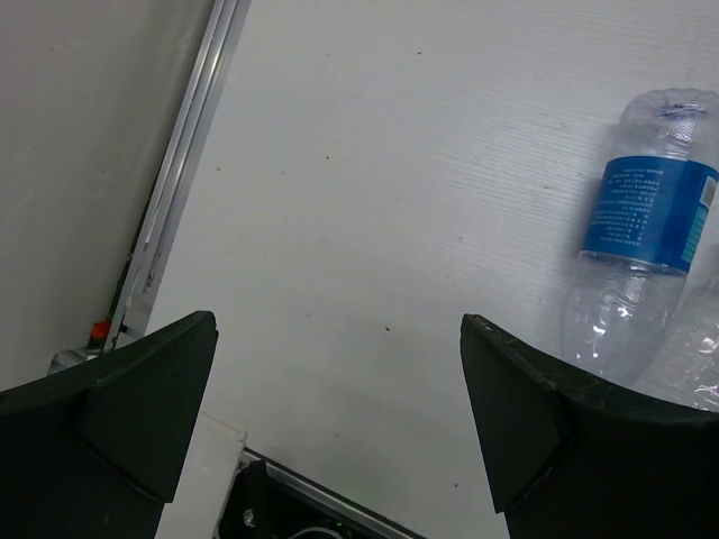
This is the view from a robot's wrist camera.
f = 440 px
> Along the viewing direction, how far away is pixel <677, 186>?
10.2 in
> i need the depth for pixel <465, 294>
13.8 in
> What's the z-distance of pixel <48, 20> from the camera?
13.2 in
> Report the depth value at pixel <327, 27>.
15.4 in
